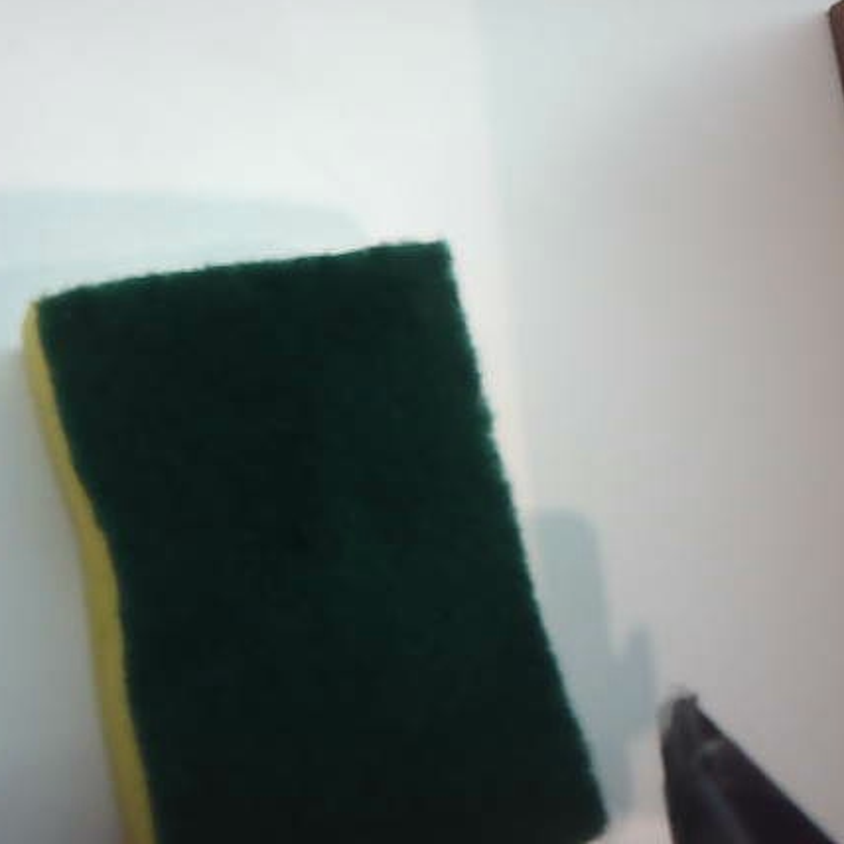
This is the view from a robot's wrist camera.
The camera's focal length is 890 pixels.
Looking down the gripper's axis, the fingertips are behind the sponge near column 328, row 667 by 1.2 in.
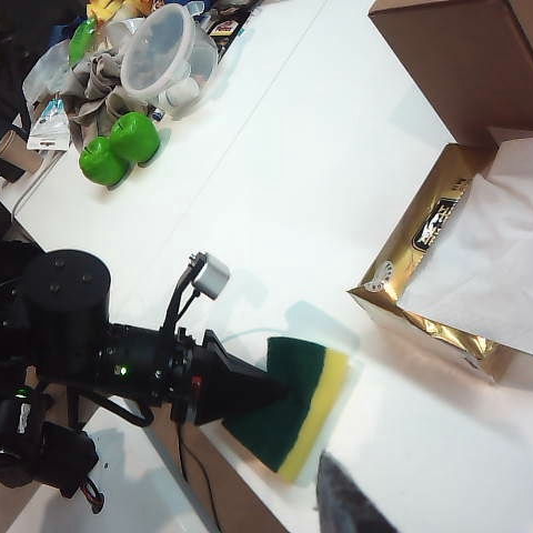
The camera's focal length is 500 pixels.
Looking down the gripper's axis, the fingertips are behind the box near column 473, row 54 by 9.5 in.
